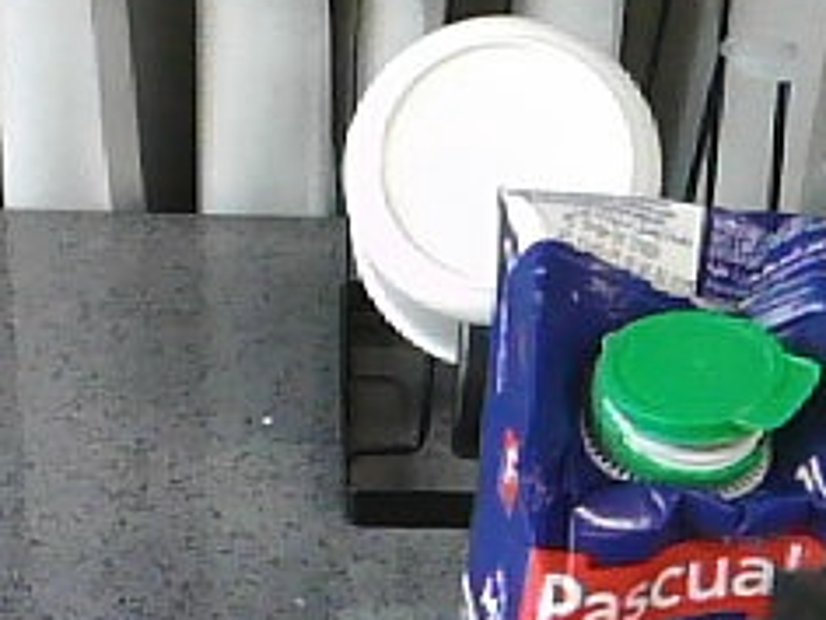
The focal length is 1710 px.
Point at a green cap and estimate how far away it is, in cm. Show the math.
Position in the image: (691, 380)
Edge pixels: (635, 476), (740, 318)
Size in pixels = sqrt((740 - 635)^2 + (476 - 318)^2) = 190 px
True size: about 3.2 cm
Depth = focal length * true size / size in pixels = 1710 * 3.2 / 190 = 28.8 cm
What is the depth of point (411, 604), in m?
0.514
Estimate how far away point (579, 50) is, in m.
0.465
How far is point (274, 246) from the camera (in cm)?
69.3
